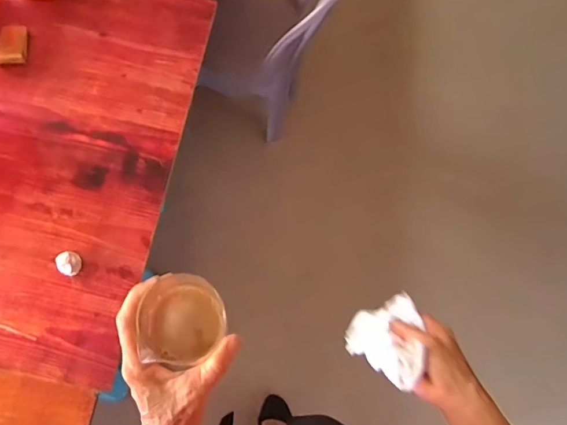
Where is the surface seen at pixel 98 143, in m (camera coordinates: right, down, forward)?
(-0.381, -0.142, 0.900)

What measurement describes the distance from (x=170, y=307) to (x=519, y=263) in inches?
57.82

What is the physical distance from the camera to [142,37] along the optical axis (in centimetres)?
102.3

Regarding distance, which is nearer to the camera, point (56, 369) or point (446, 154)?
point (56, 369)

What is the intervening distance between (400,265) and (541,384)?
572 mm

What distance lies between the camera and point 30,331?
2.444 feet

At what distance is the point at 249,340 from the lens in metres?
1.735

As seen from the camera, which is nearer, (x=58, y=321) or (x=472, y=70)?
(x=58, y=321)

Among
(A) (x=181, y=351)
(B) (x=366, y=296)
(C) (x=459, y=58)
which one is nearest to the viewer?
(A) (x=181, y=351)

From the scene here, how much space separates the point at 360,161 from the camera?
68.47 inches

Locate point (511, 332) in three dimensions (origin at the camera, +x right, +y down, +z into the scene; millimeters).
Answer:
(752, 405, 1633)

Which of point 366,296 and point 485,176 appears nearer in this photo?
point 485,176

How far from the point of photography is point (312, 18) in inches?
41.08

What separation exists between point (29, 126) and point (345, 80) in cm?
111.3

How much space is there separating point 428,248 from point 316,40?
2.753 ft

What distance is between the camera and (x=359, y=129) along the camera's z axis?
5.632 ft

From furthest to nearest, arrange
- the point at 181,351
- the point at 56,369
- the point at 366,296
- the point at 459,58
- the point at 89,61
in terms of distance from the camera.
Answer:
the point at 366,296
the point at 459,58
the point at 89,61
the point at 56,369
the point at 181,351

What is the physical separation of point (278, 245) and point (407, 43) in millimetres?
841

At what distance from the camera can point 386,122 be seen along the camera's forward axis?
1690 mm

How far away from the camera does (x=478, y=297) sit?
1.675 meters

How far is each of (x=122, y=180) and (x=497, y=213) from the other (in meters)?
1.234

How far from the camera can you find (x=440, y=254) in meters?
1.709

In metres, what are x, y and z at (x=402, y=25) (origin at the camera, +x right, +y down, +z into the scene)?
(0.399, -0.637, 1.645)
